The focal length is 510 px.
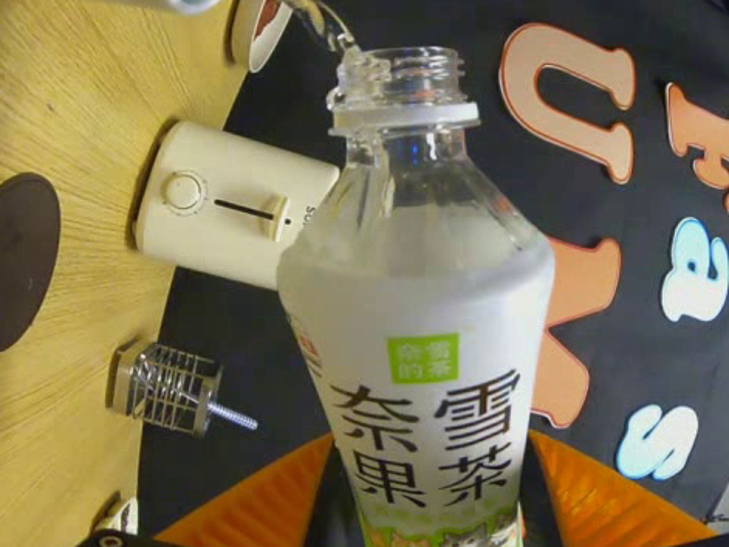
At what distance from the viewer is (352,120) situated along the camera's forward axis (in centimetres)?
8.9

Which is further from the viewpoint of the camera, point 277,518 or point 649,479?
point 649,479

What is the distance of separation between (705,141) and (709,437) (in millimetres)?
799

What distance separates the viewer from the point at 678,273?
863 mm

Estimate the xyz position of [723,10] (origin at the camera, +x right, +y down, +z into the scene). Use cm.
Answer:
(95.4, -80.7, 93.6)

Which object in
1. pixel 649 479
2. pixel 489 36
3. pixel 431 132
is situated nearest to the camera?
pixel 431 132

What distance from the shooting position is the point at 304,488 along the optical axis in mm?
117

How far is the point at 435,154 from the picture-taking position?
0.297 ft

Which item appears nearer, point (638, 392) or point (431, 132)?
point (431, 132)

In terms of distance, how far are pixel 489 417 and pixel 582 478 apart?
3.9 cm

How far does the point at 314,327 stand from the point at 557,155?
2.560ft

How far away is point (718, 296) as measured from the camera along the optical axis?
92.2cm

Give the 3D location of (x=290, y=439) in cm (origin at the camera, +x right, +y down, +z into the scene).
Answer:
(-10.7, 26.0, 66.0)

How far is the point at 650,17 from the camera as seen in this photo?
0.856 m

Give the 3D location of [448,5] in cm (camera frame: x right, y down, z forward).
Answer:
(12.6, -50.8, 72.5)

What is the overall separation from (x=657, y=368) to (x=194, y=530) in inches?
38.03

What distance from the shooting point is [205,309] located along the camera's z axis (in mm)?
629

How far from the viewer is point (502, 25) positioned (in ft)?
2.466

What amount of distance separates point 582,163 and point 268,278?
0.623 m

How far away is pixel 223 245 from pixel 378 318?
304mm

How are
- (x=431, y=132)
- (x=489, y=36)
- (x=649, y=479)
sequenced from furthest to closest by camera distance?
(x=649, y=479)
(x=489, y=36)
(x=431, y=132)

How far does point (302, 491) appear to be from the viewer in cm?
11.5

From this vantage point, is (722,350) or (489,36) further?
(722,350)
